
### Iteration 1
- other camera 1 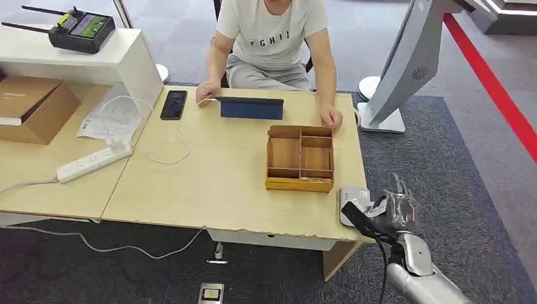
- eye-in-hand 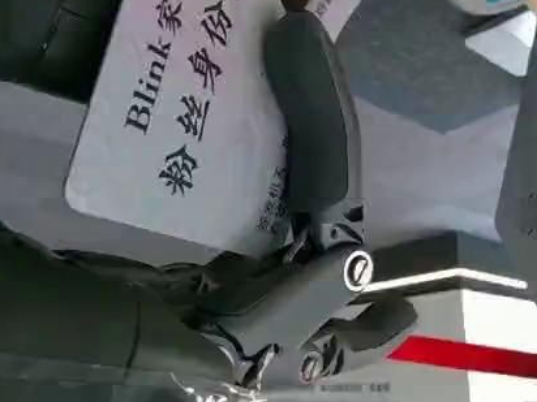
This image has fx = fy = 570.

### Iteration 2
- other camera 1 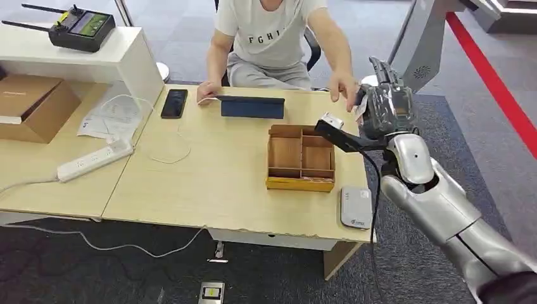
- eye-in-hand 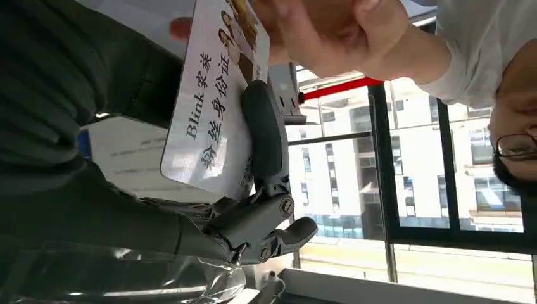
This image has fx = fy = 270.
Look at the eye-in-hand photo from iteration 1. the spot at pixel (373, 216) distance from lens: 2.89 m
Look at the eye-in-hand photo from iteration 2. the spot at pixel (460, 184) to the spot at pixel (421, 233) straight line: 0.62 m

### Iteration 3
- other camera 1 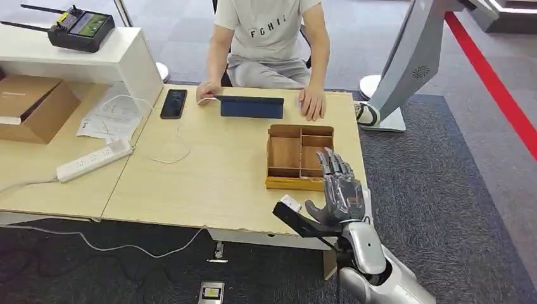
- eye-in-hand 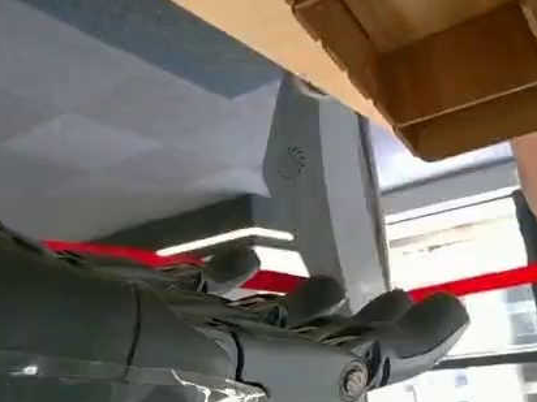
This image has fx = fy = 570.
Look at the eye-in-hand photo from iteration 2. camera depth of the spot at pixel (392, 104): 3.18 m
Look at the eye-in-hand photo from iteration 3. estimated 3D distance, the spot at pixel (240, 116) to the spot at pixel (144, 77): 0.50 m
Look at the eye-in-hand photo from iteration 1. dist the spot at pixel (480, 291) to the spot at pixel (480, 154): 1.25 m
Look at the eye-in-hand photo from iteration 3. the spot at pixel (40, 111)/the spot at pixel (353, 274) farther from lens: the spot at pixel (40, 111)
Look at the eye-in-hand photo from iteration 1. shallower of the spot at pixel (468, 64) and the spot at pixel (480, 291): the spot at pixel (468, 64)
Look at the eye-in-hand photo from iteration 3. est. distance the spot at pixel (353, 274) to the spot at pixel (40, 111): 1.51 m
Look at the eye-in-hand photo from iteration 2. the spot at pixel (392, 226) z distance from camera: 3.02 m
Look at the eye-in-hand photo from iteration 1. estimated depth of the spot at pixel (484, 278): 3.09 m
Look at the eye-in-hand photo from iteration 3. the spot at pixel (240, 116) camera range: 2.41 m
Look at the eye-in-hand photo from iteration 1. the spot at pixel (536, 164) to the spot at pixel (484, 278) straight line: 2.06 m
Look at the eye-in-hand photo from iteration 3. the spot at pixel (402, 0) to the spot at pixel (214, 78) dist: 1.80 m
